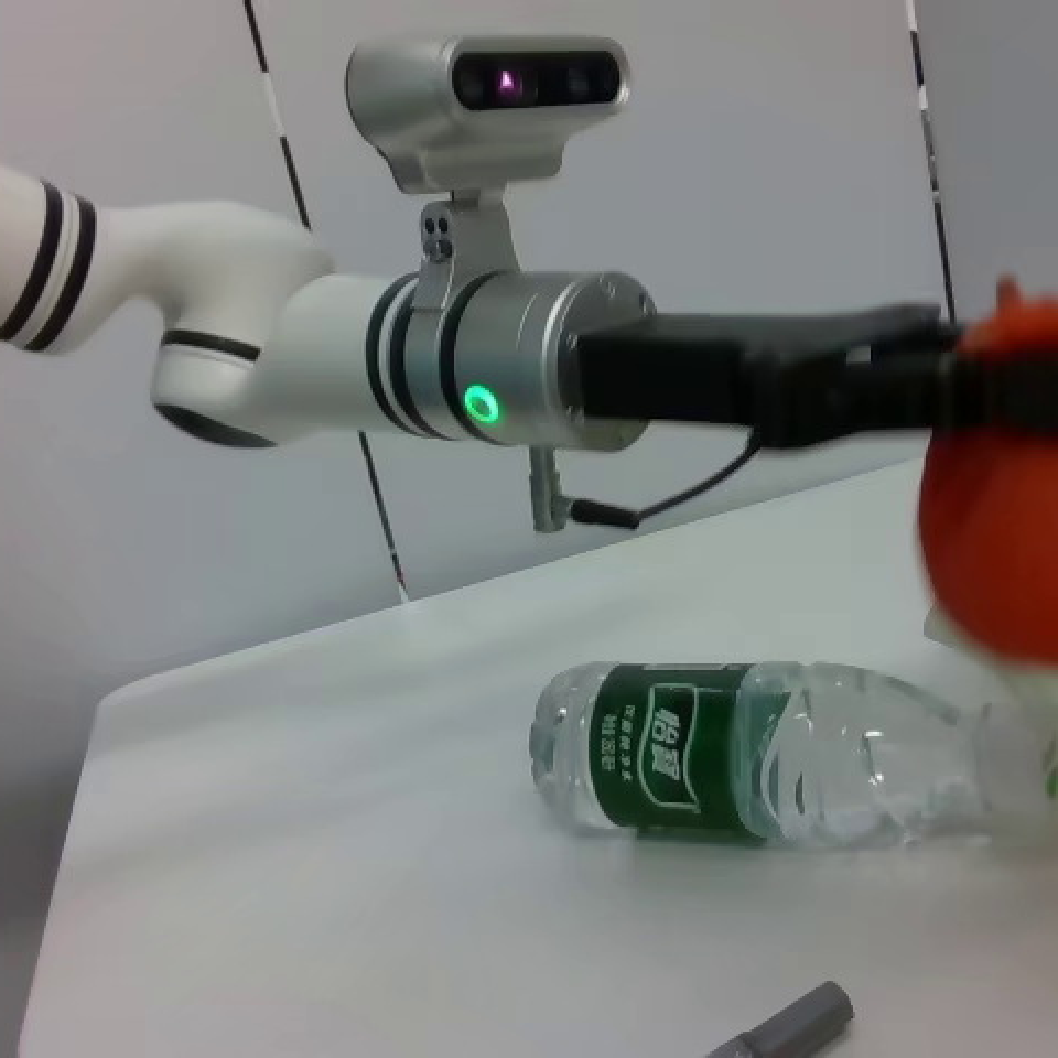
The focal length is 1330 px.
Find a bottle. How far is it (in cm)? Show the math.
Pixel: (776, 750)
Edges: (532, 754), (1050, 754)
Span in pixels = 1050 - 532 = 518 px
Physical span ≈ 18.1 cm
Distance = focal length × physical span / span in pixels = 1330 × 18.1 / 518 = 46.5 cm
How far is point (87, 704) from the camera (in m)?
0.830
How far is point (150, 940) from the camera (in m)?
0.492
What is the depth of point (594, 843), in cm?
49.1
